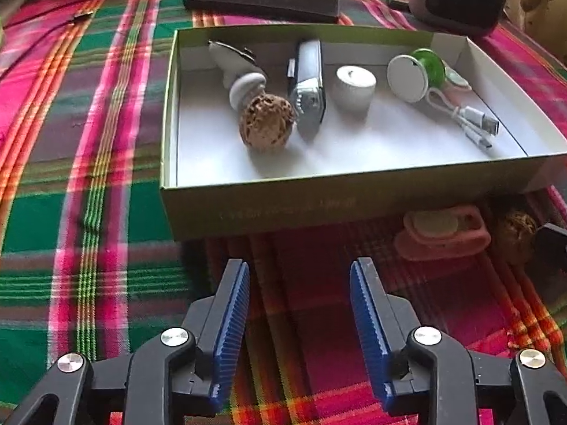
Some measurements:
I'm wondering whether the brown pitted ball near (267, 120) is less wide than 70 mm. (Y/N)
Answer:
Y
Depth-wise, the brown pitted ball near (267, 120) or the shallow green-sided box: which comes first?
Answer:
the shallow green-sided box
